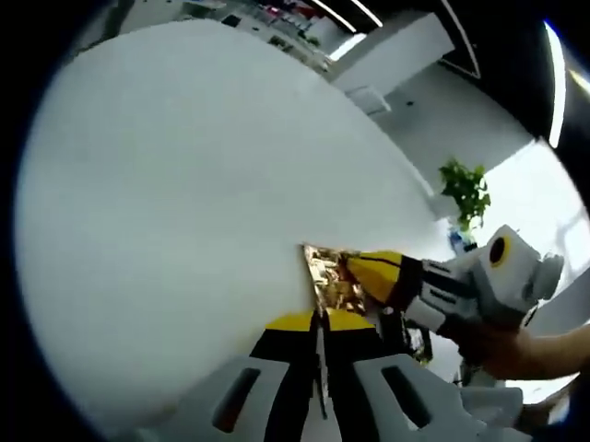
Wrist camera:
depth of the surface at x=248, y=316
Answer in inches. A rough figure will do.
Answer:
The depth is 4 inches.
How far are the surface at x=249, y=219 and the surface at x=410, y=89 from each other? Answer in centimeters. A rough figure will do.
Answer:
The distance is about 353 centimeters.
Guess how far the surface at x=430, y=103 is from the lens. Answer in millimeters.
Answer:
Roughly 2135 millimeters.
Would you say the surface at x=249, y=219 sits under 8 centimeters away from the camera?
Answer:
Nope.
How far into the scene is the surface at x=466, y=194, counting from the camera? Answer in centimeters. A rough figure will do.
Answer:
The camera is 71 centimeters from the surface at x=466, y=194.
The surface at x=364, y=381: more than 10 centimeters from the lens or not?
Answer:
Nope.
